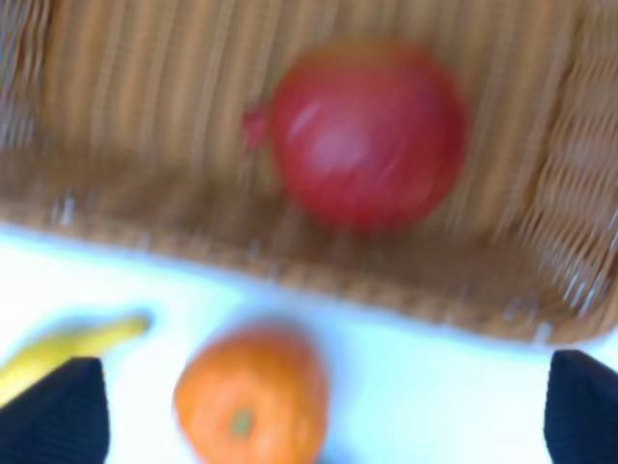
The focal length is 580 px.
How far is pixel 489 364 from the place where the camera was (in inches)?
11.25

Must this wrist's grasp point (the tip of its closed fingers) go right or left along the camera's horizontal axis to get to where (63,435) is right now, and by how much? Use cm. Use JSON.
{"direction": "left", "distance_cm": 4.7}

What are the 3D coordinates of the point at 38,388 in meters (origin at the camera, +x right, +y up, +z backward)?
(-0.047, -0.026, -0.102)

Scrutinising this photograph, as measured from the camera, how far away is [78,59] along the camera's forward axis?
0.933 feet

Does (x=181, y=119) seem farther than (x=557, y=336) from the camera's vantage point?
Yes

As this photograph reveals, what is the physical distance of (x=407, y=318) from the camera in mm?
212

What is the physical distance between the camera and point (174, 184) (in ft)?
0.888

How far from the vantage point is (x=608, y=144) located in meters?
0.231

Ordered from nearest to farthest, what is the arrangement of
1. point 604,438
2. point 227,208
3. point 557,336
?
1. point 604,438
2. point 557,336
3. point 227,208

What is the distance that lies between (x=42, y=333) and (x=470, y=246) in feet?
0.727

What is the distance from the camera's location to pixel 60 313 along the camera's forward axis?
1.002ft

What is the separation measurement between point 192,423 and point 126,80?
6.44 inches

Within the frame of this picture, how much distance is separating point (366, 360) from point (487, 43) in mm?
160

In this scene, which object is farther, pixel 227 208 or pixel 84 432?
pixel 227 208

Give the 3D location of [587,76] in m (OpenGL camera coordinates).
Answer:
(0.121, 0.068, -0.253)

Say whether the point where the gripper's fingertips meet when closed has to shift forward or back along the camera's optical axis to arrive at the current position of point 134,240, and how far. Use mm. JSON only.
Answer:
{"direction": "forward", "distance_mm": 97}

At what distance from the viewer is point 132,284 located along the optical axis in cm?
30.0

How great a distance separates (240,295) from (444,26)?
0.526 feet

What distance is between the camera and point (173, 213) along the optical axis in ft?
0.790

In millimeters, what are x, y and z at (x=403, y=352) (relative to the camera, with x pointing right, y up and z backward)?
(48, -58, -290)

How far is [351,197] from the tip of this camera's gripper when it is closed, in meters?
0.130

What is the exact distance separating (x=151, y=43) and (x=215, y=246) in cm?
11.8

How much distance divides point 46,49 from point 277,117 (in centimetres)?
12.2

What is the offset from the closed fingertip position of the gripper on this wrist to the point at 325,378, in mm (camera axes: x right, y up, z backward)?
(4, -36, -155)

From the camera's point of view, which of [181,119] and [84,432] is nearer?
[84,432]

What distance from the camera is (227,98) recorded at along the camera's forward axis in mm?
279

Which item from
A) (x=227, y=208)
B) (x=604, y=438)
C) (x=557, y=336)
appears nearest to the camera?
(x=604, y=438)
